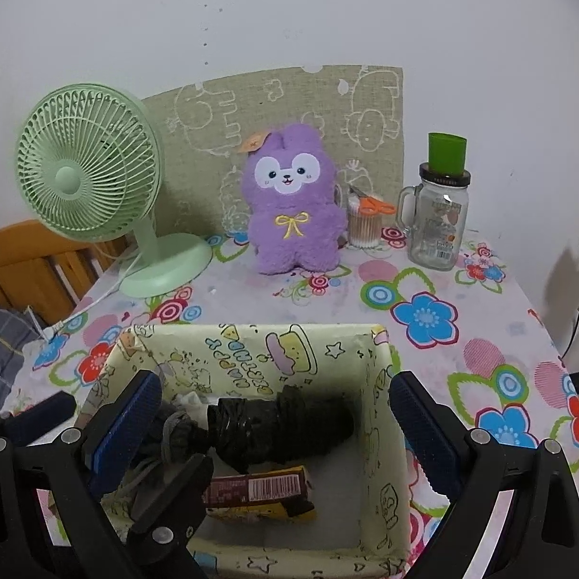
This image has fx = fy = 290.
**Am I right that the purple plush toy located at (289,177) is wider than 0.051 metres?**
Yes

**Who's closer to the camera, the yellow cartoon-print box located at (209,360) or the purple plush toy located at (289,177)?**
The yellow cartoon-print box.

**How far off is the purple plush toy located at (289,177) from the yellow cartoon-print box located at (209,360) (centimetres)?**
Roughly 27 centimetres in a straight line.

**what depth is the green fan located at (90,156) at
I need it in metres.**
The green fan located at (90,156) sits about 0.25 metres away.

